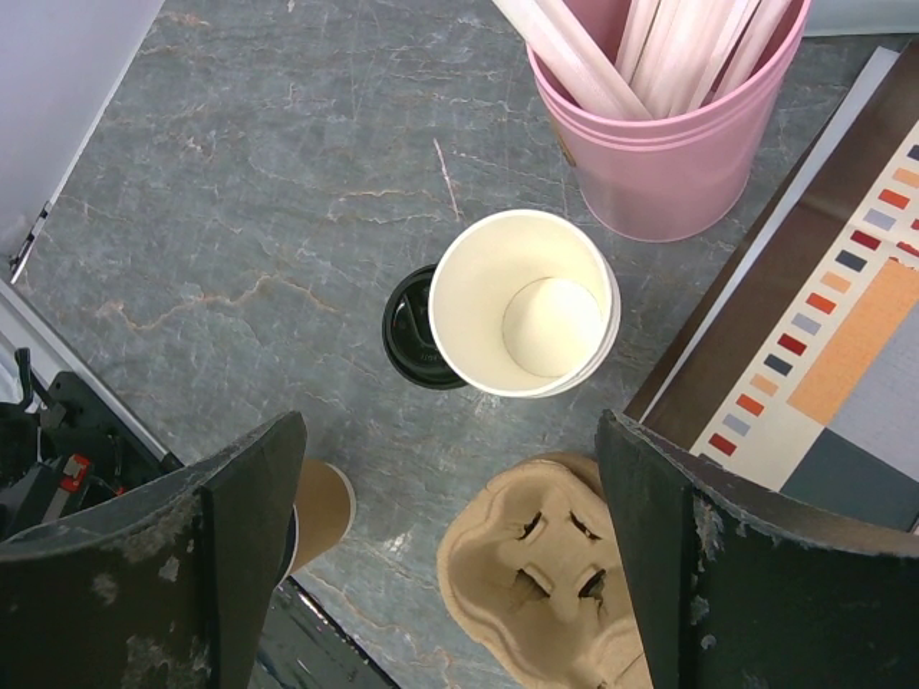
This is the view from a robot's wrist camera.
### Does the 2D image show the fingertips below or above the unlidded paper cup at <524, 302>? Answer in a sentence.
The fingertips appear below the unlidded paper cup at <524, 302> in the 2D image.

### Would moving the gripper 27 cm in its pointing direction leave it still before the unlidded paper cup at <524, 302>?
No

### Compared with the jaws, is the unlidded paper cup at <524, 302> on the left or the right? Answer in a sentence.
With respect to the fingers, the unlidded paper cup at <524, 302> is located on the right.

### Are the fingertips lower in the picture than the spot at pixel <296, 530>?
No.

